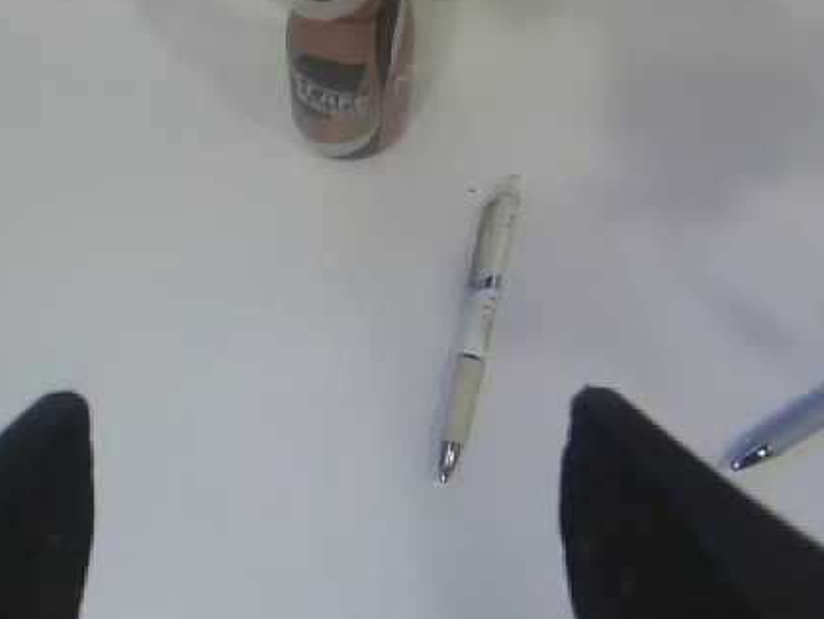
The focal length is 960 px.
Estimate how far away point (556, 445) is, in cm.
41.1
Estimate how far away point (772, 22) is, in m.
0.50
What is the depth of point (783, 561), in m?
0.08
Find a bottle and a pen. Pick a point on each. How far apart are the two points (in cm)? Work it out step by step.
Bottle: pixel (349, 32), depth ≈ 38.2 cm
Pen: pixel (496, 226), depth ≈ 44.7 cm
Difference across the image ≈ 10.6 cm
Depth difference = 44.7 - 38.2 = 6.5 cm
Straight-line distance = √(difference across the image² + depth difference²) = √(10.6² + 6.5²) = 12.4 cm
